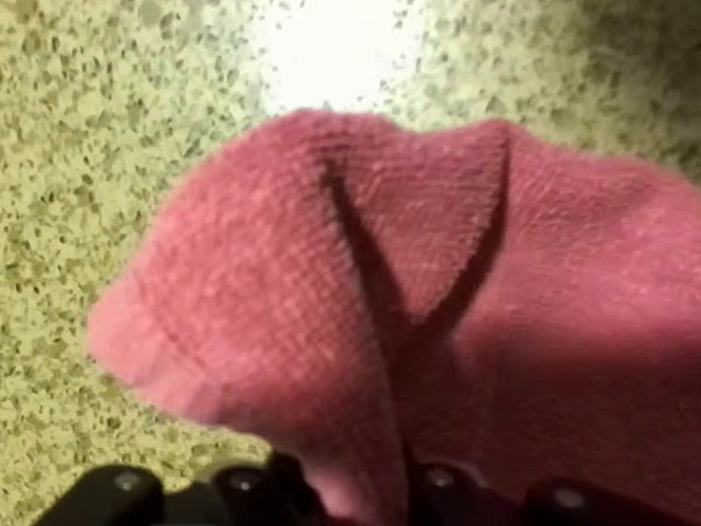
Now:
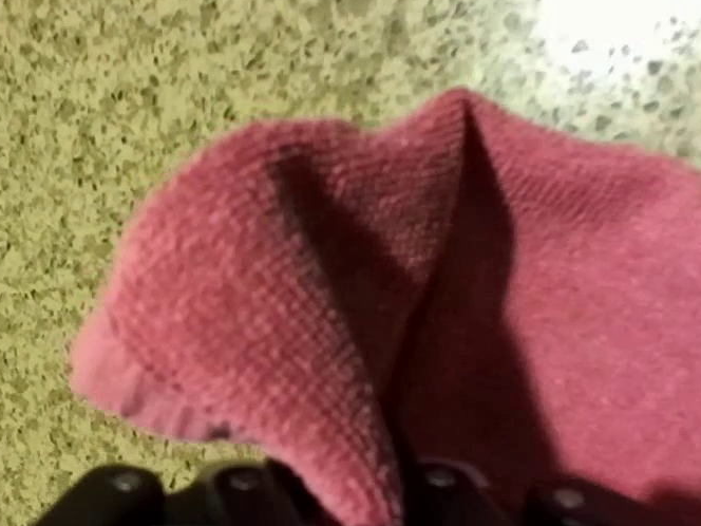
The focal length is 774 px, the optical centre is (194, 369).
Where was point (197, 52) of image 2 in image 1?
[130, 147]
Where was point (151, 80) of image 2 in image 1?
[84, 179]
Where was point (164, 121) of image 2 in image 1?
[104, 216]
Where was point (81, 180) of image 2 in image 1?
[19, 285]
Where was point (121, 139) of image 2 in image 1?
[59, 240]
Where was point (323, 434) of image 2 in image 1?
moved
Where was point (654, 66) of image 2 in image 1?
[556, 114]
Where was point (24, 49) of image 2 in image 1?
out of view
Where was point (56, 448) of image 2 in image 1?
out of view
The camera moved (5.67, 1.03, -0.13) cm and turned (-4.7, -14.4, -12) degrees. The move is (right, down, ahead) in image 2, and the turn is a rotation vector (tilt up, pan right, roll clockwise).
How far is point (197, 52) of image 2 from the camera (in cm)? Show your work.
Same point in image 1: (130, 147)
Lens distortion: small
Corrected for the turn = (130, 147) rotated by (4.7, 14.4, 12) degrees = (383, 84)
Shift in x = 383 − 197 = 186 px
Pixels from centre = 383 − 194 = 189 px
Depth = (focal length × move right − pixels from centre × move ahead) ÷ shift = (774 × 5.67 − 189 × (-0.13)) ÷ 186 = (4388.58 − (-24.57)) ÷ 186 = 4413.15 ÷ 186 = 23.7 cm
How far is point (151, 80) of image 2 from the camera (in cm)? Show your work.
Same point in image 1: (84, 179)
Lens distortion: small
Corrected for the turn = (84, 179) rotated by (4.7, 14.4, 12) degrees = (328, 111)
Shift in x = 328 − 151 = 177 px
Pixels from centre = 328 − 194 = 134 px
Depth = (focal length × move right − pixels from centre × move ahead) ÷ shift = (774 × 5.67 − 134 × (-0.13)) ÷ 177 = (4388.58 − (-17.42)) ÷ 177 = 4406 ÷ 177 = 24.9 cm
